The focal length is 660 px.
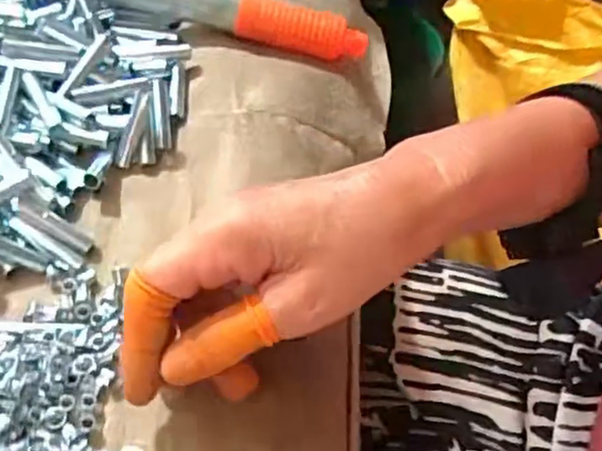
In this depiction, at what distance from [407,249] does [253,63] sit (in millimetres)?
217

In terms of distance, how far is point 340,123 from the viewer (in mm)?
433

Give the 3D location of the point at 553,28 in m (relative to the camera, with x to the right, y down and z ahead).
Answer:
(0.298, -0.233, 0.858)

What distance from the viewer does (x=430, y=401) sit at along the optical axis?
446 mm

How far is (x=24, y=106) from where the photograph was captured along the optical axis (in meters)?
0.384

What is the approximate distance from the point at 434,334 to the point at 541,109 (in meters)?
0.183

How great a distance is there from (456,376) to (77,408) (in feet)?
0.840

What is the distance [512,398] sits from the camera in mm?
434

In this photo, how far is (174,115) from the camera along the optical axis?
402mm

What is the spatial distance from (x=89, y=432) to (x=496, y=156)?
0.692 feet

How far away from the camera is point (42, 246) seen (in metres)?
0.335

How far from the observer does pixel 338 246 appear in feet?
0.846

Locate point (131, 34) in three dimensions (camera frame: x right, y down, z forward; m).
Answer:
(-0.115, -0.126, 0.444)

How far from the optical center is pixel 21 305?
1.075ft

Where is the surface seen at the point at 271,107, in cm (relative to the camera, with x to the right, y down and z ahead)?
(-2.1, -7.1, 41.6)

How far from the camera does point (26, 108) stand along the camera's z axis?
1.260 ft
